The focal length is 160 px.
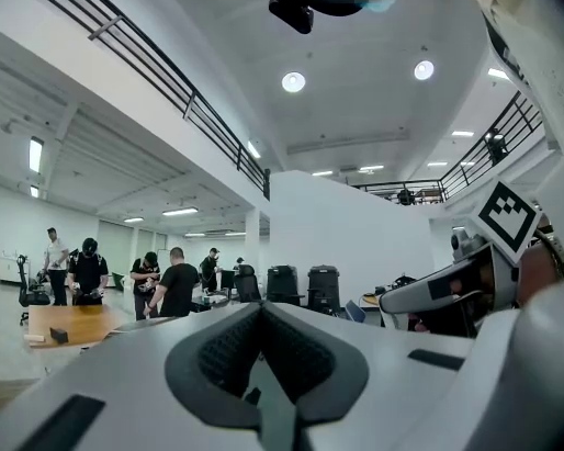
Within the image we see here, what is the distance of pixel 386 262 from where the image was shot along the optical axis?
12.903 feet

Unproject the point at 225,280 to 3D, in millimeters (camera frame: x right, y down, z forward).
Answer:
(-1438, 1434, 3994)

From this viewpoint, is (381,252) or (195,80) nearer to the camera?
(195,80)

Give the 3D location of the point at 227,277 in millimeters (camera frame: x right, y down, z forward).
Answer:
(-1379, 1343, 4004)

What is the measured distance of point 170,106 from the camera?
1436mm

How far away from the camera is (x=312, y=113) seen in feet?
15.803

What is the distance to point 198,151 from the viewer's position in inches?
76.97

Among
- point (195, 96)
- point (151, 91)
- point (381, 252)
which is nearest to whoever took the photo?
point (151, 91)

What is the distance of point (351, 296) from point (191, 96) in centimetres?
533.7

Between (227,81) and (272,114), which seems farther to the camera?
(272,114)

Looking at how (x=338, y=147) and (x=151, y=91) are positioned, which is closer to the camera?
(x=151, y=91)

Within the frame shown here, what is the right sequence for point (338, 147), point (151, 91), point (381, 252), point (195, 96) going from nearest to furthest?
point (151, 91) < point (195, 96) < point (381, 252) < point (338, 147)

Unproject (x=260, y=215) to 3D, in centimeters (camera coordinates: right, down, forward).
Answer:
(-56.1, -26.2, 432.4)

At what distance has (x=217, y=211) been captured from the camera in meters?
4.733

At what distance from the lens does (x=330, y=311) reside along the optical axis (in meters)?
2.968

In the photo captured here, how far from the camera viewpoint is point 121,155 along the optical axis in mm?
1738

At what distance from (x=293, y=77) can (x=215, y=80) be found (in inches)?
73.33

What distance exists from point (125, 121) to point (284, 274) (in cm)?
306.1

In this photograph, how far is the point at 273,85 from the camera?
12.103 feet

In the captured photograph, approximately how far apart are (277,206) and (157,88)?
3.842 meters

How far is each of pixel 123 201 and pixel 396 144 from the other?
1019.7 centimetres

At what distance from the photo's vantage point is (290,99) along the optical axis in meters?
4.226

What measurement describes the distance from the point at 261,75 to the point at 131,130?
3.764 m
